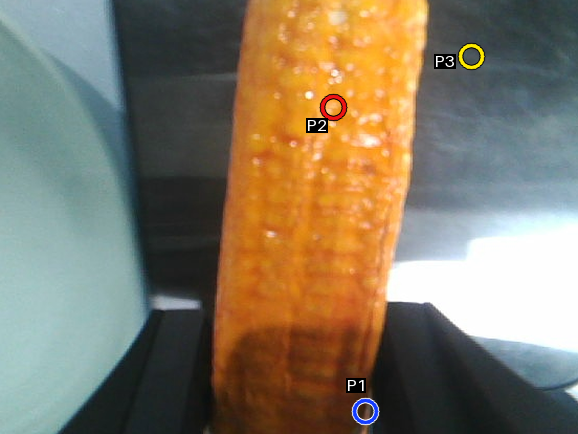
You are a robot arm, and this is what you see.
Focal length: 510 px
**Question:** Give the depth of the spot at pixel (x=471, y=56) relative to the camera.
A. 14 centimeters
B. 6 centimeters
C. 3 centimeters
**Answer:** A. 14 centimeters

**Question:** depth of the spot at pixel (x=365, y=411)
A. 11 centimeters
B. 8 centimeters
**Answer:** A. 11 centimeters

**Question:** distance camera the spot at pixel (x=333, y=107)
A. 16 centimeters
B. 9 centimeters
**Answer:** B. 9 centimeters

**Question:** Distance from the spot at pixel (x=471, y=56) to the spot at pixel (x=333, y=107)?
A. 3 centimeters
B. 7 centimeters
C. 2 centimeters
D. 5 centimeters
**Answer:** B. 7 centimeters

